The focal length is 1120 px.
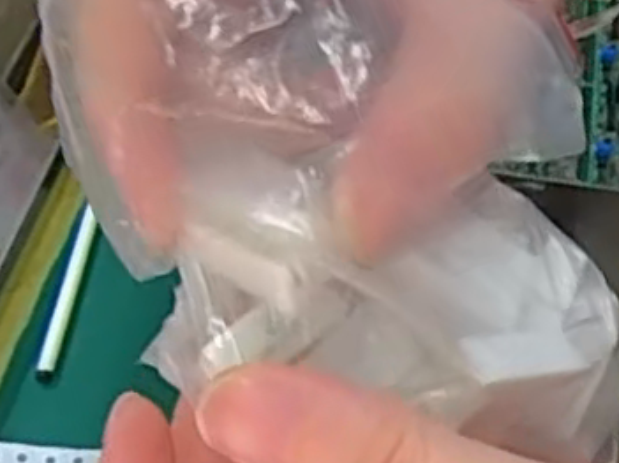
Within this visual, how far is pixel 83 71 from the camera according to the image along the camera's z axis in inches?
6.56

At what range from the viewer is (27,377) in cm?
55.8

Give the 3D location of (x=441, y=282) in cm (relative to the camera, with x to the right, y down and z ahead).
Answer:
(2.1, 0.8, 18.0)

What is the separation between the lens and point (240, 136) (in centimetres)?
16.2

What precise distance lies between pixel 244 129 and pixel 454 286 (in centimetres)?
4.4

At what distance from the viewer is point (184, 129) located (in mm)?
163

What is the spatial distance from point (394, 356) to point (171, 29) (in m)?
0.064

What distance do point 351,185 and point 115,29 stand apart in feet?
0.133

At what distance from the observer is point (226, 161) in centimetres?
16.3

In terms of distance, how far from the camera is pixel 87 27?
0.165 meters

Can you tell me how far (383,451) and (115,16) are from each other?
0.072m

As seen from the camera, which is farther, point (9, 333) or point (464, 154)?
point (9, 333)

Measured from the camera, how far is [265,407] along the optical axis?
0.156 meters

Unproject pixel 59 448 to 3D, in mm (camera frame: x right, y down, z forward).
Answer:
(-113, 99, 527)

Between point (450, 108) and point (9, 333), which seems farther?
point (9, 333)

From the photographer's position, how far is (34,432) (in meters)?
0.547

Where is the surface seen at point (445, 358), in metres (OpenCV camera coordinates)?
(0.022, 0.021, 0.185)

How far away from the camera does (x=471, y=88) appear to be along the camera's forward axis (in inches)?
6.88

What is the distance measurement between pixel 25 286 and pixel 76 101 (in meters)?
0.435

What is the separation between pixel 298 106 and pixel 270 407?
43 mm
